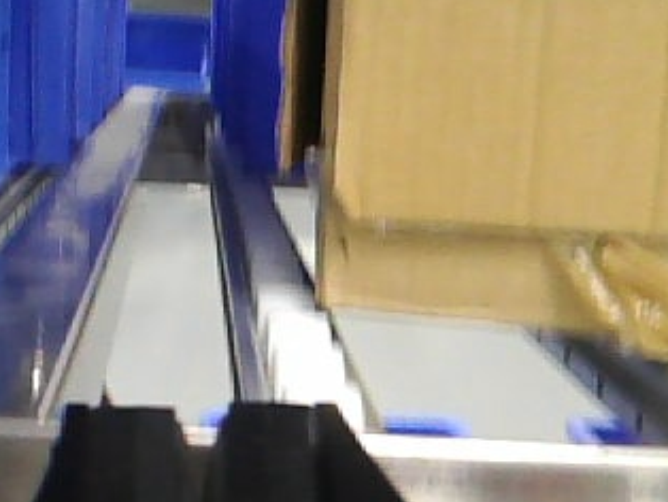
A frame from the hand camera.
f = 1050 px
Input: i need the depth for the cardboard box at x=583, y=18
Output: 14.5 inches
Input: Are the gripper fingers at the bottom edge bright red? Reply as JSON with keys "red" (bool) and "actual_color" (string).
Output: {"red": false, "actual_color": "black"}
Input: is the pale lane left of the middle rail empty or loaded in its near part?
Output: The near part of that lane is empty.
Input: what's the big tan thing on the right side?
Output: It's a cardboard box.
